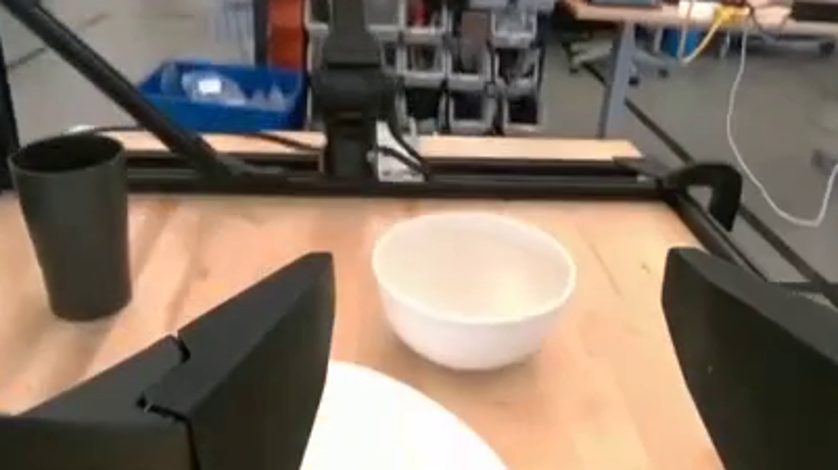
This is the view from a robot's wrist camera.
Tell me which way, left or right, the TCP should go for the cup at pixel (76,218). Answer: Left, judging by the image.
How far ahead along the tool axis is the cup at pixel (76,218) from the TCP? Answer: Around 13.1 inches to go.
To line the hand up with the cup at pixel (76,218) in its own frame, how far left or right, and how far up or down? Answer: The gripper should go 10.2 inches to the left and 5.8 inches down.
